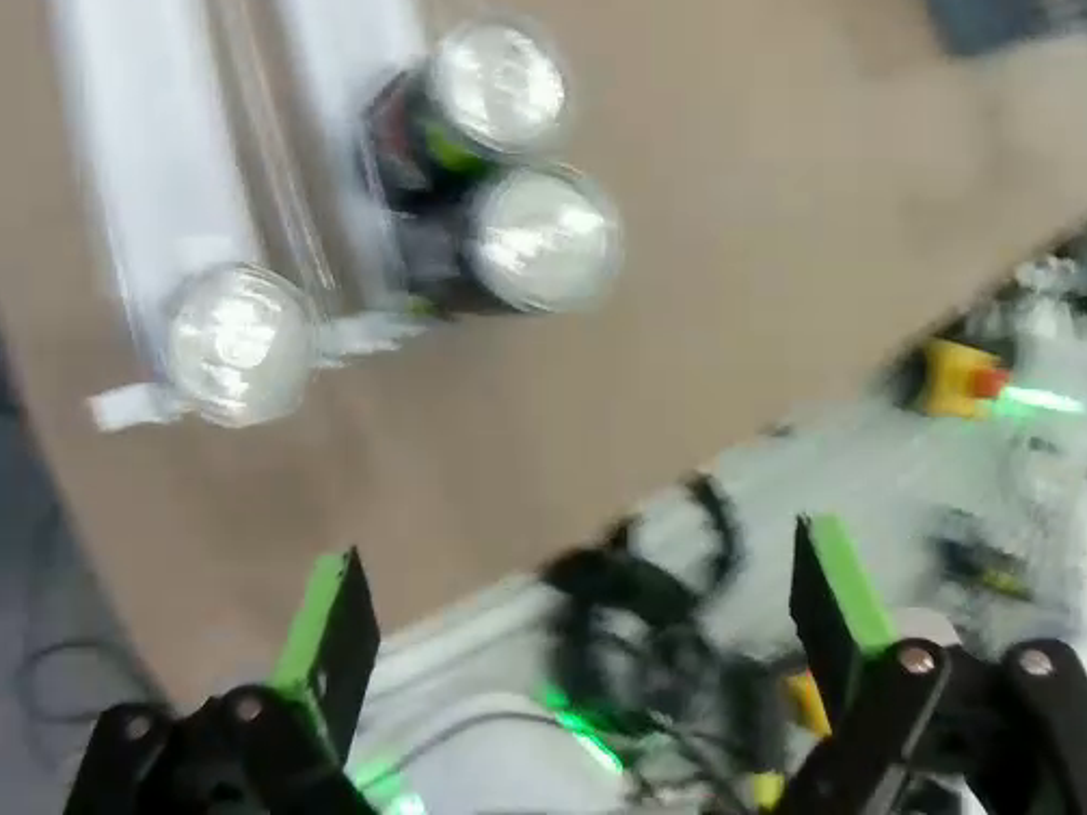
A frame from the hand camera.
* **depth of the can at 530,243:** 0.280 metres
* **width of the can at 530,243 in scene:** 0.052 metres
